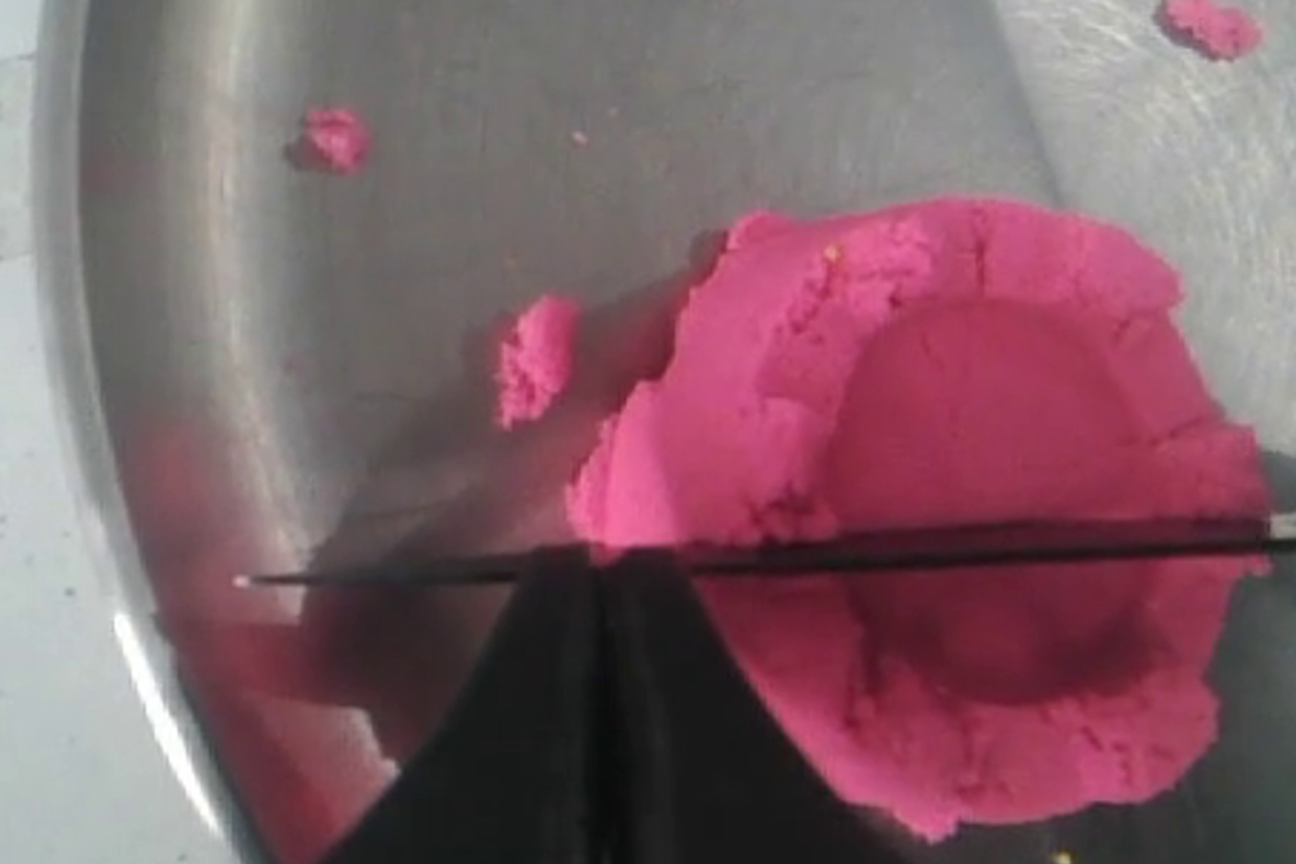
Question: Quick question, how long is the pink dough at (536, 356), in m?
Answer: About 0.014m

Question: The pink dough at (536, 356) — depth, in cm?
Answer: About 15.8cm

